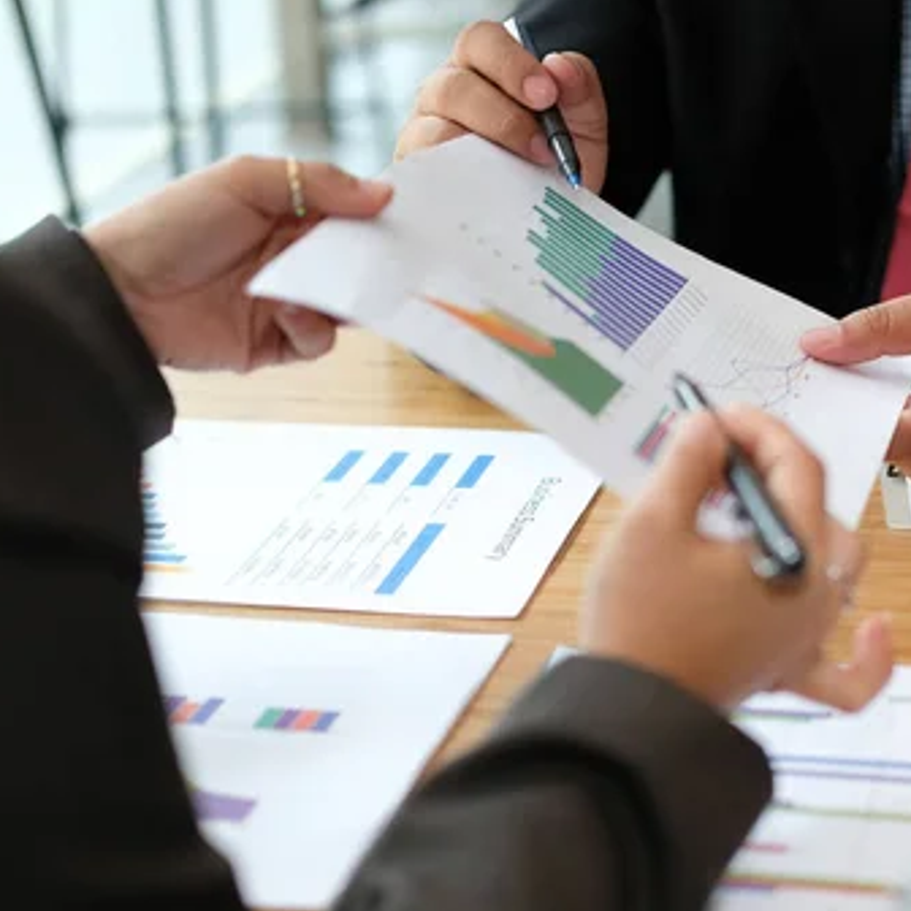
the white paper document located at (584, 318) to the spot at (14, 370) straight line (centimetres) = 36.8
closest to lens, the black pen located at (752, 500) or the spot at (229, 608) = black pen located at (752, 500)
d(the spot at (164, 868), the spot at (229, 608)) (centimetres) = 41.1
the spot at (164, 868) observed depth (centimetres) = 81.7
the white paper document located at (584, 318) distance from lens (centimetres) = 112.9
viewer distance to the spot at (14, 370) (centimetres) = 80.6
